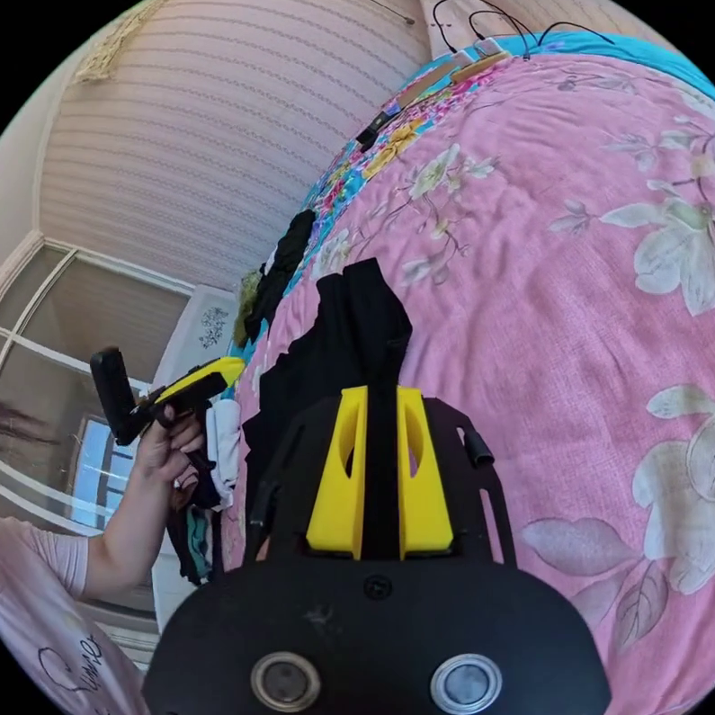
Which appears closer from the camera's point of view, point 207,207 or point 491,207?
point 491,207

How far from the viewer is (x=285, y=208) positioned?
1416 millimetres

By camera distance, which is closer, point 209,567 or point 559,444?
point 559,444

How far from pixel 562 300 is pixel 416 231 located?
18.8 centimetres

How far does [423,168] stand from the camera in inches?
11.47

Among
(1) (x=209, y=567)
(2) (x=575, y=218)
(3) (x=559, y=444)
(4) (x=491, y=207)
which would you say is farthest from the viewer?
(1) (x=209, y=567)

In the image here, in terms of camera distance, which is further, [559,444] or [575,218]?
[575,218]

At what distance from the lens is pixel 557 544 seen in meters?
0.066

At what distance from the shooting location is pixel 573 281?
4.13 inches

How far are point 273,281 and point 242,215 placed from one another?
93.7 centimetres

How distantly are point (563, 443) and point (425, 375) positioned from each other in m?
0.103

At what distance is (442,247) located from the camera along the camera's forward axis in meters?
0.213

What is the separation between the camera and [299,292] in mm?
531

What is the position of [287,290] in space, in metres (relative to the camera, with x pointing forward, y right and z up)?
(0.715, -0.205, 0.199)

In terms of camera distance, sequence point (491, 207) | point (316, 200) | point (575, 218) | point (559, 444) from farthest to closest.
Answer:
point (316, 200) > point (491, 207) > point (575, 218) > point (559, 444)

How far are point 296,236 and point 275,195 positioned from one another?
83.3 cm

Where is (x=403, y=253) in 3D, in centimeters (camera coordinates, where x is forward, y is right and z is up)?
(25.9, 4.8, 11.4)

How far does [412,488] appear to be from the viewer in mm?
66

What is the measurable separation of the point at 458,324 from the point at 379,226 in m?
0.225

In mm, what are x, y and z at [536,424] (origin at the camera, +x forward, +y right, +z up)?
(99, 86, -30)

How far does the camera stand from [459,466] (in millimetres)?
71

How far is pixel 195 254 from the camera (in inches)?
60.92

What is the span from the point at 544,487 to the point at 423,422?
0.068 meters
